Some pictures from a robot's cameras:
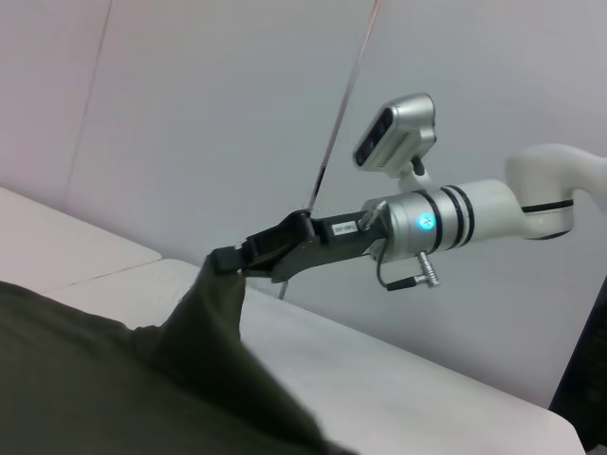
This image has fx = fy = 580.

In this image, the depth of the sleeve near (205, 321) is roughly four hundred eighty-seven millimetres.
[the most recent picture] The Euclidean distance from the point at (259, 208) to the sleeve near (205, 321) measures three hundred eighty-three millimetres.
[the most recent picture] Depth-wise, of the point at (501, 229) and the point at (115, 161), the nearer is the point at (501, 229).
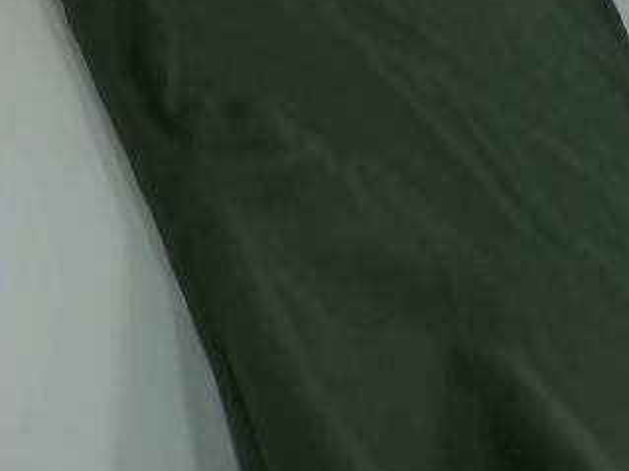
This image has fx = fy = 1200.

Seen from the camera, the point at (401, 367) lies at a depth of three hundred eighteen millimetres.
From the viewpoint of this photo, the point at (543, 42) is six hundred eighty-eight millimetres away.
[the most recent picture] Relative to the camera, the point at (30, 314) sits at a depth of two hundred forty-three millimetres.
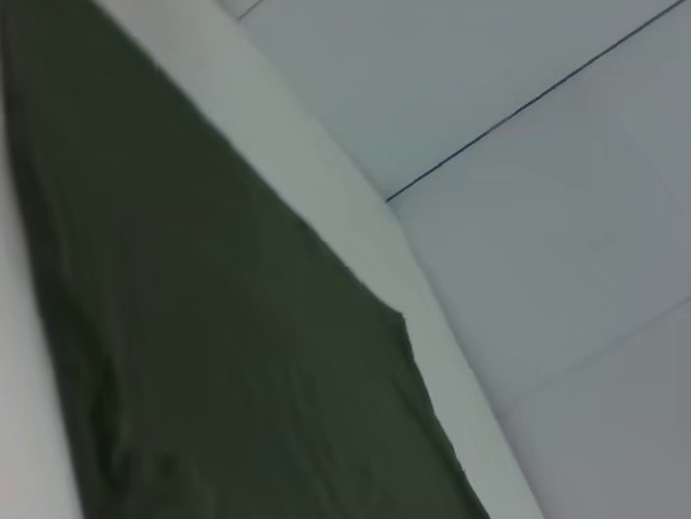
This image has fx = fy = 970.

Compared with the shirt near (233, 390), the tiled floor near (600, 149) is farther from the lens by eight hundred thirty-three millimetres.
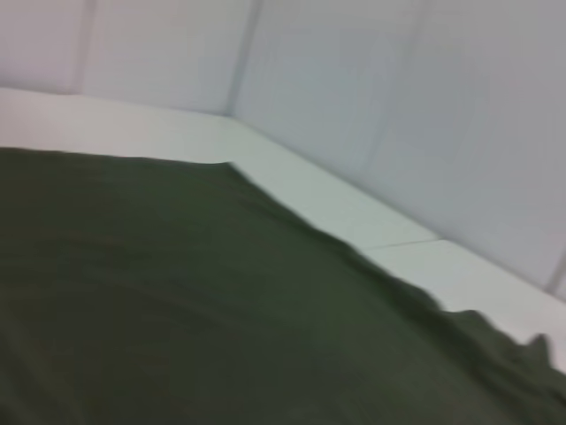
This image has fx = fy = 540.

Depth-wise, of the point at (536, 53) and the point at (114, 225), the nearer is the point at (114, 225).
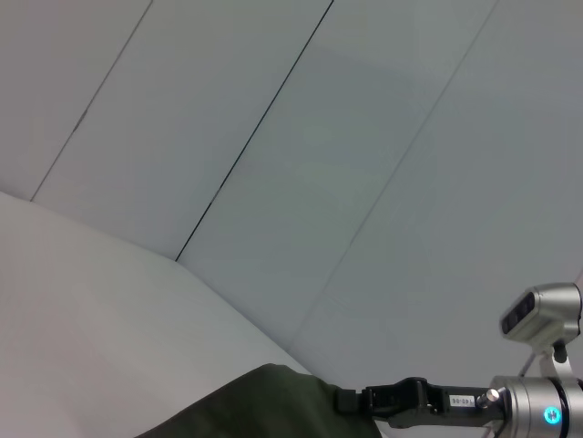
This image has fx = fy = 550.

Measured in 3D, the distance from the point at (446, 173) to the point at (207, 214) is five hundred seventy-four millimetres.
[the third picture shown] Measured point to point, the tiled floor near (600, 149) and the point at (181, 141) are seven hundred ninety-nine millimetres apart.
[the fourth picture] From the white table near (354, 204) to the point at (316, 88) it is three hundred ten millimetres.
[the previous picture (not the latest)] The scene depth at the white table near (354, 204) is nine hundred sixty-four millimetres.
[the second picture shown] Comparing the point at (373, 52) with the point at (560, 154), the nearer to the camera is the point at (373, 52).
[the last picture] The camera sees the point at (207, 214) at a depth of one thousand three hundred thirty-six millimetres.
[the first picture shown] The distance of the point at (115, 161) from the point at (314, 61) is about three hundred forty-nine millimetres.
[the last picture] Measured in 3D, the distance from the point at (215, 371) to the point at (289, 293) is four hundred fifty-one millimetres.
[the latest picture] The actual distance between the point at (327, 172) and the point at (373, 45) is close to three hundred fourteen millimetres.
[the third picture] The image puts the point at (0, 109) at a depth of four hundred thirty-four millimetres.
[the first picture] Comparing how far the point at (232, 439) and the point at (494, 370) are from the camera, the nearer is the point at (232, 439).
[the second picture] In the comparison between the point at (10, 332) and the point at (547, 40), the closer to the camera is the point at (10, 332).
